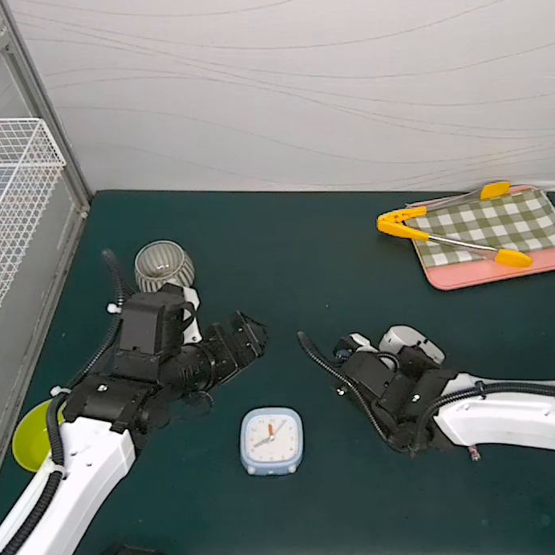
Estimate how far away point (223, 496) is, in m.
0.847
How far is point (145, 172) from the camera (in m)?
1.212
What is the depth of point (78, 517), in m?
0.482
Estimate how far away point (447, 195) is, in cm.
116.7
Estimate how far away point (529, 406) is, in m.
0.553
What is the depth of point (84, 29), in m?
0.988
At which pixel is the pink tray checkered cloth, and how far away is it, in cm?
(471, 240), 115.4 cm
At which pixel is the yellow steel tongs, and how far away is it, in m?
(390, 222), 1.156 m
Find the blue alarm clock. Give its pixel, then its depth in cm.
(273, 438), 86.6 cm
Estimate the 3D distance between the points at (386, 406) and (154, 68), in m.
0.722
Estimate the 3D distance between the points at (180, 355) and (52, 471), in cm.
21.2
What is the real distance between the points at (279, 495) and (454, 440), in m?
0.337
